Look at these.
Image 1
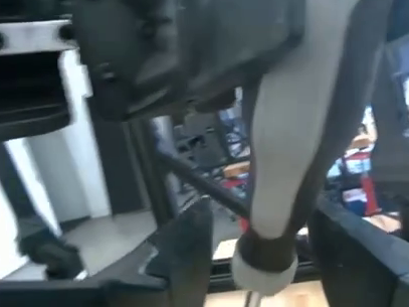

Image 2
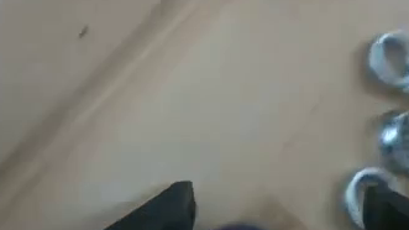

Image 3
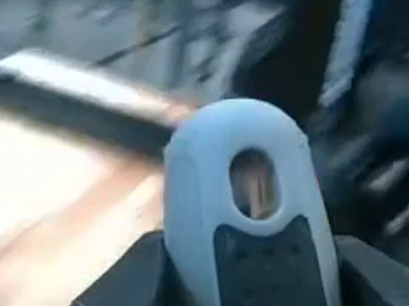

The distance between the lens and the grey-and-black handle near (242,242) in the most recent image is 8.2cm.
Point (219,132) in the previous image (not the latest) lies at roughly 11.7cm from the camera.
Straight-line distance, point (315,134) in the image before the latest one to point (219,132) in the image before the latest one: 3.6cm.
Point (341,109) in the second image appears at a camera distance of 13.8cm.
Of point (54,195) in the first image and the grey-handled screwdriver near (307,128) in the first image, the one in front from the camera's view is the grey-handled screwdriver near (307,128) in the first image.
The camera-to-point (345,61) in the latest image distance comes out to 31.7cm.
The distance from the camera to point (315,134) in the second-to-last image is 13.1cm.
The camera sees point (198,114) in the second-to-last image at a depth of 11.5cm.
